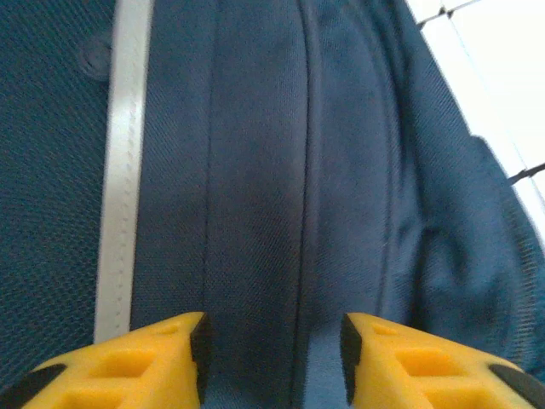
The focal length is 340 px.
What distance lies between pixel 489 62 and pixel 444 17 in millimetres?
36

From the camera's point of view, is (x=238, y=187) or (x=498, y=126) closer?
(x=238, y=187)

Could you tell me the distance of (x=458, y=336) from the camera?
0.395 ft

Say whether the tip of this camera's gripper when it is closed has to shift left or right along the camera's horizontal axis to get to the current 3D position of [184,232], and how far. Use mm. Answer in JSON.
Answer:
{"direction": "left", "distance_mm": 30}

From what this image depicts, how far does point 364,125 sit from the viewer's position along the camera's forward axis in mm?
124

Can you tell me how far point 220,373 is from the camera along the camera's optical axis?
10.6cm

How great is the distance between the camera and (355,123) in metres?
0.124

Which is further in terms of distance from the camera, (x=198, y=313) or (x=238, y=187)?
(x=238, y=187)

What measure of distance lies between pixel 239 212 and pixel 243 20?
0.230ft

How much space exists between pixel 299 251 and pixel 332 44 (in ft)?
0.262

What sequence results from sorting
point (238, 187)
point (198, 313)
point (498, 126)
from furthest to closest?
point (498, 126) → point (238, 187) → point (198, 313)

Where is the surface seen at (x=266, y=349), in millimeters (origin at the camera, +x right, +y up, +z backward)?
(-1, -46, -109)

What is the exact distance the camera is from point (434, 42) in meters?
0.188

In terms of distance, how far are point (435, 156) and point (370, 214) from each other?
0.032m

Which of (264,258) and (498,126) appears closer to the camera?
(264,258)

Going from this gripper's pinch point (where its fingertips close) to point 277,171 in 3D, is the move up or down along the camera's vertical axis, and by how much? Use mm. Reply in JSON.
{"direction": "up", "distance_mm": 46}

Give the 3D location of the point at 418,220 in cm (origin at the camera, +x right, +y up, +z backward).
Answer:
(5.5, -0.5, -12.4)

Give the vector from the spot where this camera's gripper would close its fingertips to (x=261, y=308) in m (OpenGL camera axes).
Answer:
(-0.004, 0.001, -0.016)

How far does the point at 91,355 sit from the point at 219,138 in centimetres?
7.4

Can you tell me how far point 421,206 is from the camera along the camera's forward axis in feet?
0.407

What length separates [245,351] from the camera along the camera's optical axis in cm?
10.7

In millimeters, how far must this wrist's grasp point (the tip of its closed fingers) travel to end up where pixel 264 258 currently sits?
26

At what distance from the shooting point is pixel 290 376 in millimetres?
109

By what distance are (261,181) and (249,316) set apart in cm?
4.5

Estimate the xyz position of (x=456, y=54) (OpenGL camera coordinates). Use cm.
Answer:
(10.4, 8.5, -18.7)

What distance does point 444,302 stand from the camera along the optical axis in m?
0.118

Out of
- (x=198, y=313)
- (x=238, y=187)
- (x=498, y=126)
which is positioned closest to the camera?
(x=198, y=313)
